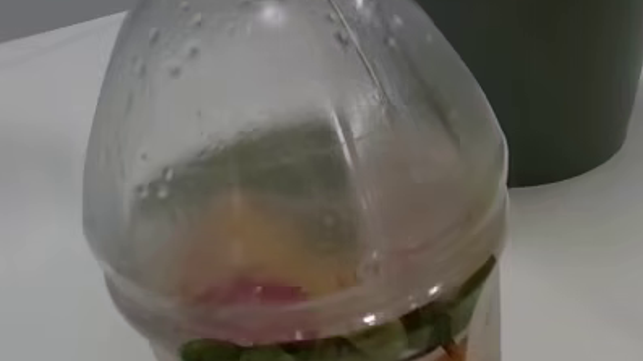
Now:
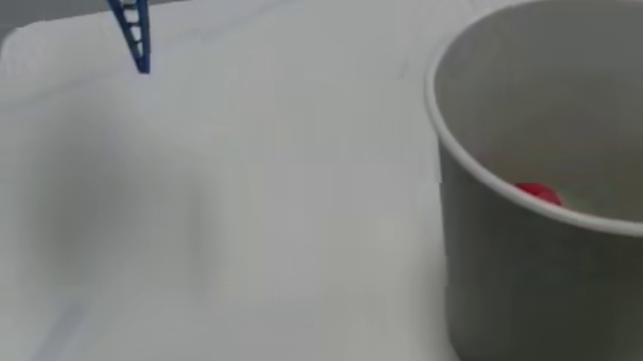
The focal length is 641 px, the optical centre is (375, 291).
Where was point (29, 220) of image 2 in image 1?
out of view
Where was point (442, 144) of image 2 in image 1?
out of view
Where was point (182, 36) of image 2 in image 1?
[16, 59]
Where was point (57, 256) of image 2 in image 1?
out of view
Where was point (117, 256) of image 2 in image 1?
out of view
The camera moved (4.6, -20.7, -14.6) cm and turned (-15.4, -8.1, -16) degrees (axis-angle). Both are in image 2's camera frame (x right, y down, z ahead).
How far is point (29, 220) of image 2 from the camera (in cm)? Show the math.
Match in image 1: out of view, so can't triangulate
Depth: about 59.6 cm
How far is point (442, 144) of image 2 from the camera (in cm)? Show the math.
Match in image 1: out of view, so can't triangulate
Depth: about 32.3 cm
